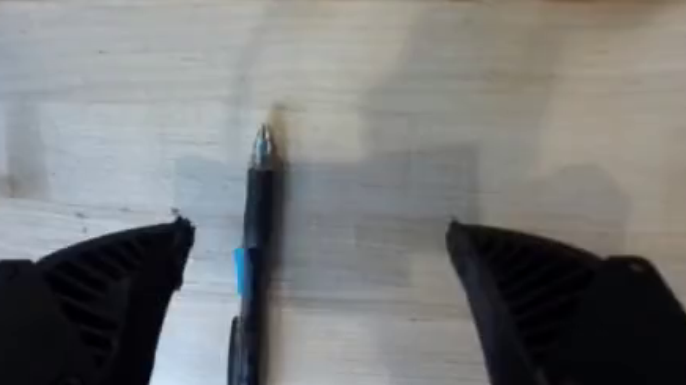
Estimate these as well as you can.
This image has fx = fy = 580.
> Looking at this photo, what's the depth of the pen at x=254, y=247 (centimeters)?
About 25.4 cm.
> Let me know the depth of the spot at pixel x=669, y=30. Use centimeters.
About 22.8 cm.
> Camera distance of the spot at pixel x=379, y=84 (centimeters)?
About 24.1 cm.
